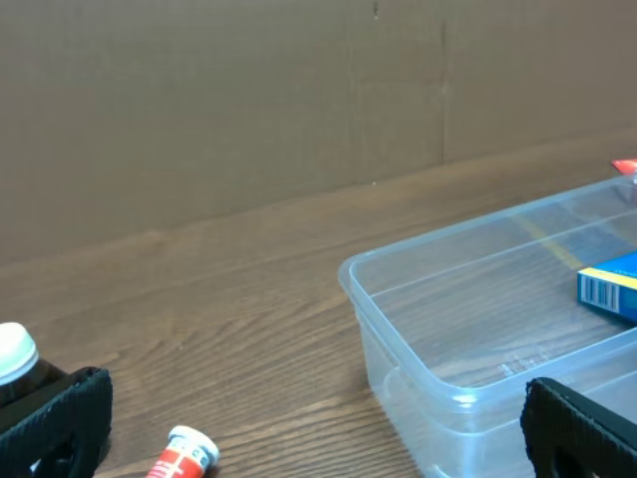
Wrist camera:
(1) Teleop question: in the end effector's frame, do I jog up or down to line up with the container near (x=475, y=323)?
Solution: Down
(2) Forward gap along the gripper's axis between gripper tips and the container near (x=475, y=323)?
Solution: 21.3 cm
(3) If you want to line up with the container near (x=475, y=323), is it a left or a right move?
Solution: Right
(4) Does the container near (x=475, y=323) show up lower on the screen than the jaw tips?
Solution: No
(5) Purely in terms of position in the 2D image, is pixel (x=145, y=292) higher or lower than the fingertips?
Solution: Higher
